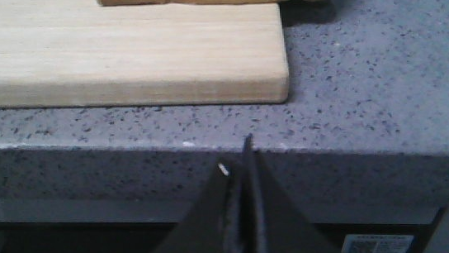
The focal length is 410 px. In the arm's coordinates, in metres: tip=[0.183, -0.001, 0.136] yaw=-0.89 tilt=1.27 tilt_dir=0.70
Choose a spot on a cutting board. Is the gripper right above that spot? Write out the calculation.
Cutting board: pixel (49, 47)
Where the gripper would land: (247, 243)
Error right in the picture ≈ -0.091 m
Error up in the picture ≈ 0.091 m
Picture right, in the arm's axes = (cos(yaw), sin(yaw)) = (cos(-0.89), sin(-0.89)) = (0.629, -0.777)
Picture up, in the arm's axes = (-sin(yaw), cos(yaw)) = (0.777, 0.629)
Move = error right × picture right + error up × picture up = -0.091 × (0.629, -0.777) + 0.091 × (0.777, 0.629) = (0.013, 0.128) m
Target = tip + move = (0.183, -0.001) + (0.013, 0.128) = (0.196, 0.127) m
Length of the move = √(0.013² + 0.128²) = 0.129 m
Lined up (within 0.02 m)? 0.129 ≥ 0.02, so no
